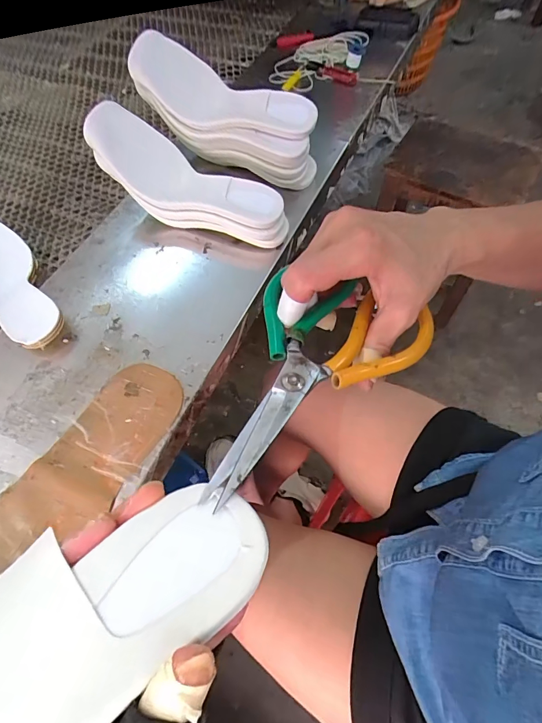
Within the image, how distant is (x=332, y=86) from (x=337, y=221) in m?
0.519

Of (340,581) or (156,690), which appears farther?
(340,581)

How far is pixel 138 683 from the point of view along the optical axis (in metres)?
0.122

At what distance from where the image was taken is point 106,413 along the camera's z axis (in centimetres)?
35.5

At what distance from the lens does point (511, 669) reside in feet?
0.632

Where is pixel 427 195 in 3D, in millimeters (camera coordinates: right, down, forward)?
(364, -387, 888)

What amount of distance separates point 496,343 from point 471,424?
0.841m

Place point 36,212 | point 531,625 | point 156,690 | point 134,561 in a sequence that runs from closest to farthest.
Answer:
point 156,690 < point 134,561 < point 531,625 < point 36,212

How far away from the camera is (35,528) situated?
0.314 m

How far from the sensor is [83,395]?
36.5cm

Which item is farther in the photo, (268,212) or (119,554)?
(268,212)

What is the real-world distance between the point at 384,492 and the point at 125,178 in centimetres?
46.9

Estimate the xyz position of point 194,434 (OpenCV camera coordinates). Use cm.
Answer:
(-21.2, 20.1, 105.2)

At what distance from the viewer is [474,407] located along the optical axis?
1086 mm

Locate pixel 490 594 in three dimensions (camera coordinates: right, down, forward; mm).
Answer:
(133, 141, 232)

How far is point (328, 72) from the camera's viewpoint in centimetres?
58.7

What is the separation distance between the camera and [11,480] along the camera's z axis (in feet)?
1.085

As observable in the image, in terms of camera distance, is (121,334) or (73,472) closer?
(73,472)

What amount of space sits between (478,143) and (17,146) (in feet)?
2.965

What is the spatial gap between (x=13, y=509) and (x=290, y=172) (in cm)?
44.0

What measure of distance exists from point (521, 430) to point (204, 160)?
3.381 ft

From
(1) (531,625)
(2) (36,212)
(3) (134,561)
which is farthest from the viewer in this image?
(2) (36,212)

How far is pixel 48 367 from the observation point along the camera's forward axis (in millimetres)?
382
